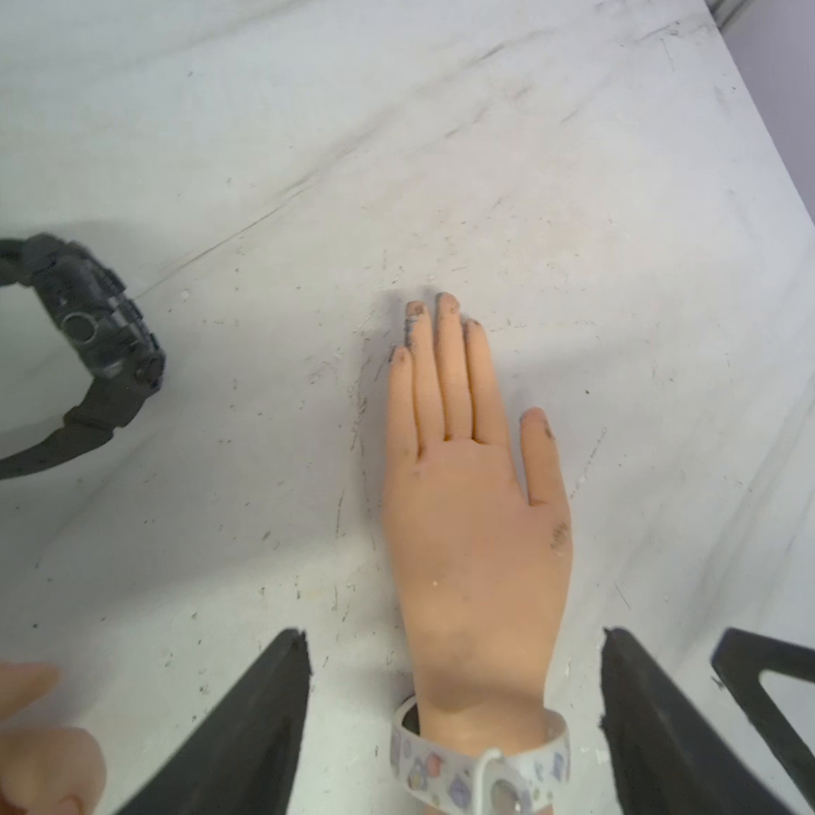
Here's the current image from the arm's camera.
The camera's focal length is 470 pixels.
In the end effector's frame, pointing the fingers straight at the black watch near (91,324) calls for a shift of 12 cm to the left and 4 cm up.
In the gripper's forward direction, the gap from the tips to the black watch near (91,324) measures 9 cm.
